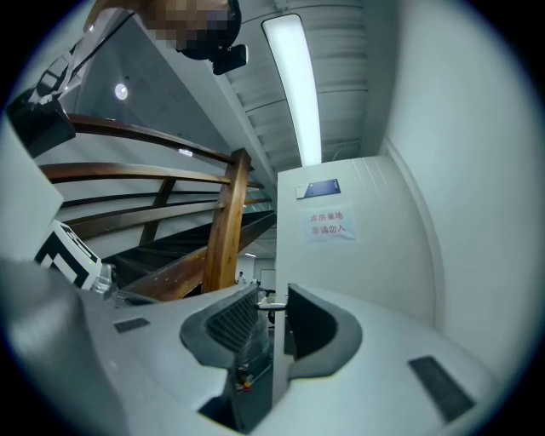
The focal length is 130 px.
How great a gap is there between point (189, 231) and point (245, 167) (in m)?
1.453

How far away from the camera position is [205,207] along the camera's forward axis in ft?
2.279

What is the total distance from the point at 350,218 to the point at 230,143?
1156 mm

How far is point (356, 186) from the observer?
704mm

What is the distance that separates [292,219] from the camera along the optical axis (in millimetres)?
778

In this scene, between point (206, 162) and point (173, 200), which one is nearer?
point (173, 200)

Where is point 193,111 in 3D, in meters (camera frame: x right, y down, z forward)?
(-0.915, -1.231, 1.070)

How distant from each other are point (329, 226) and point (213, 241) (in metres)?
0.712

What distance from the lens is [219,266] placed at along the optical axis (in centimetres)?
69.6

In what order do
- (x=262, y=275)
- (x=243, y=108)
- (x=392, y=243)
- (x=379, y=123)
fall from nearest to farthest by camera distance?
(x=392, y=243) → (x=379, y=123) → (x=243, y=108) → (x=262, y=275)

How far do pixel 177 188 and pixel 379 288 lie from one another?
2.485 meters

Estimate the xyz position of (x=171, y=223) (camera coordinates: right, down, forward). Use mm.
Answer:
(-1530, 71, 1631)

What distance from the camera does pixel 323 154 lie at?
136.2cm

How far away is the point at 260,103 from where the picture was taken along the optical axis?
2.973 feet

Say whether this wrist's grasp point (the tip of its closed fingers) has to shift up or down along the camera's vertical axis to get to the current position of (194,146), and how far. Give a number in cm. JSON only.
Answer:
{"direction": "up", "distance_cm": 46.9}

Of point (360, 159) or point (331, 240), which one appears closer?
point (331, 240)

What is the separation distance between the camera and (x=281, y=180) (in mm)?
928

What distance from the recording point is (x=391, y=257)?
1.624 ft

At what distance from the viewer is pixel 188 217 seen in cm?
194.0

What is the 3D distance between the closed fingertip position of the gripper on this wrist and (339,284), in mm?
612

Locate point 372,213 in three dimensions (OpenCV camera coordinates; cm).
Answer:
(54.7, -3.0, 61.3)

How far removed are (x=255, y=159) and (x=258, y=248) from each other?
3.443 meters

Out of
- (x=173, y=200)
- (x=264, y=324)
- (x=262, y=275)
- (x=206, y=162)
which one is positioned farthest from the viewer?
(x=262, y=275)

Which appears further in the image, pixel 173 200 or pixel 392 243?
pixel 173 200

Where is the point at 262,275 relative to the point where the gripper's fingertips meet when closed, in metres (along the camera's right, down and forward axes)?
(-0.424, 2.128, 4.597)

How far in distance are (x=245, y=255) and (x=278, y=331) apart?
169.07 inches

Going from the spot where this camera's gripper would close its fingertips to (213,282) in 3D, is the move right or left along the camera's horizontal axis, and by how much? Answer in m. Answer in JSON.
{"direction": "left", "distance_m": 0.347}
